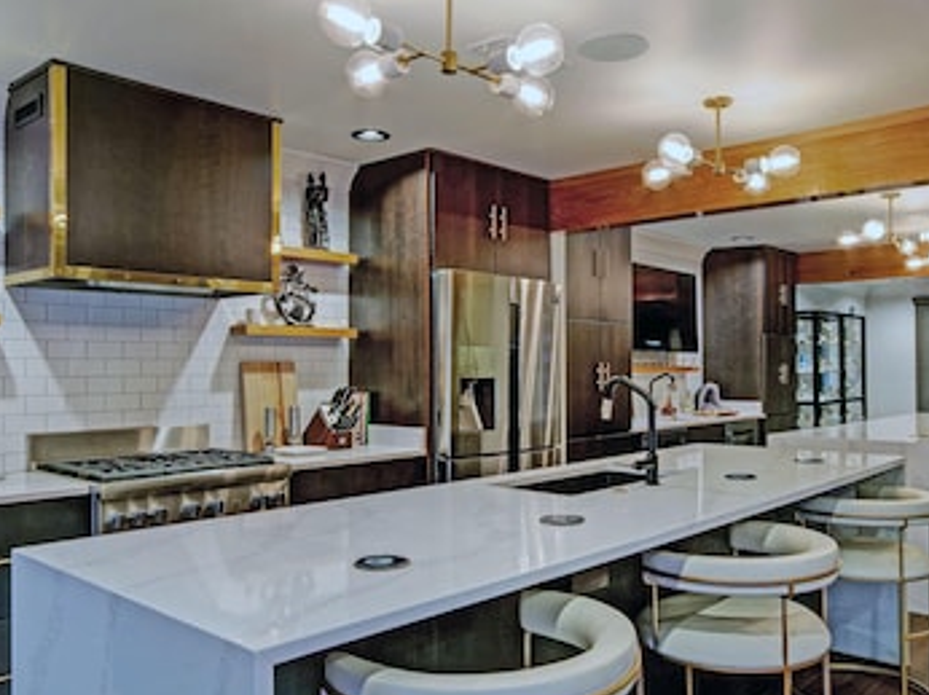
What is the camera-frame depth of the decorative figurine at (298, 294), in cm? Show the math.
Edge pixels: (295, 263), (295, 325)
Actual size across the line of sight ≈ 32.5 cm
Size in the image = 325 - 263 = 62 px
Focal length ≈ 830 px
Depth = focal length · actual size / size in the image = 830 · 32.5 / 62 = 435.1 cm
